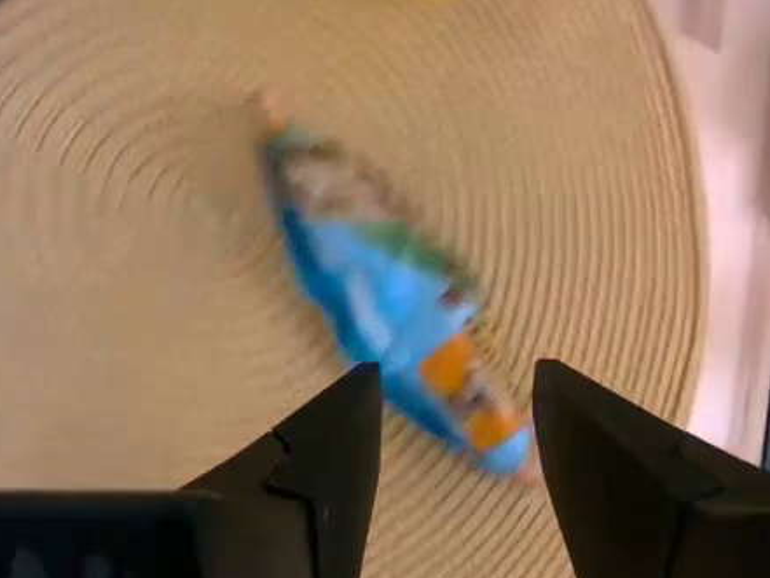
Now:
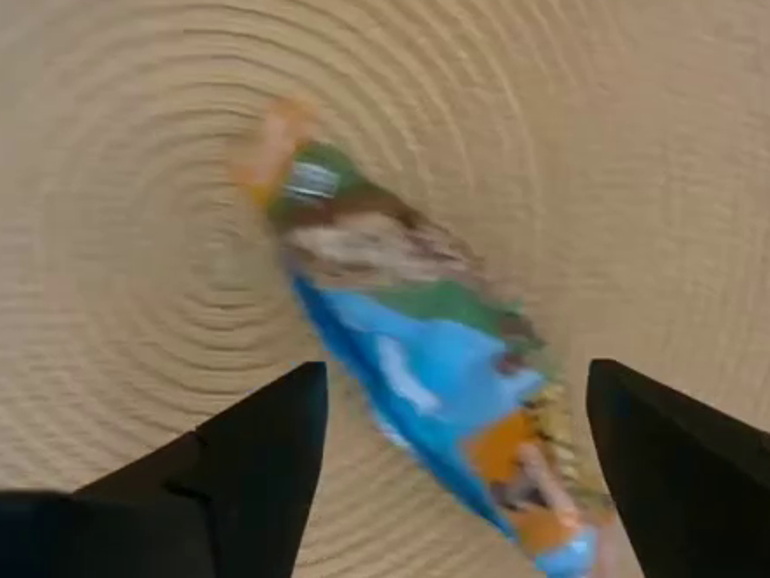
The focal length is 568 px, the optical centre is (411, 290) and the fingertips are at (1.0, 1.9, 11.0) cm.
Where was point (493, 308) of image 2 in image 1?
[437, 251]
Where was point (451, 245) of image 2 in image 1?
[398, 195]
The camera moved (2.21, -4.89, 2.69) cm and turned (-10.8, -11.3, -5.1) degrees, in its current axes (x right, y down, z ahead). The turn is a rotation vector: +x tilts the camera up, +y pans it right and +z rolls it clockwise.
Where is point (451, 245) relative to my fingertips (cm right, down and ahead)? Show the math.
Same point in image 1: (398, 195)
Lens distortion: small
With the camera's turn undone = (398, 195) rotated by (10.8, 11.3, 5.1) degrees = (528, 81)
Disparity in y = 81 − 245 = -164 px
Pixels from centre = 81 − 290 = -209 px
Depth = (focal length × move down − pixels from centre × move ahead) ÷ disparity = (568 × (-4.89) − (-209) × 2.69) ÷ (-164) = (-2777.52 − (-562.21)) ÷ (-164) = -2215.31 ÷ (-164) = 13.5 cm
Right of the camera = (x − centre x) × depth ÷ focal length = (451 − 411) × 13.5 ÷ 568 = 1.0 cm
Down from the camera = (y − centre y) × depth ÷ focal length = (245 − 290) × 13.5 ÷ 568 = -1.1 cm
From the fingertips = (right, down, depth) − fingertips = (1.0, -1.1, 13.5) − (1.0, 1.9, 11.0) = (0.0, -3.0, 2.5) cm
If I closed now, would that point be between the fingertips? no
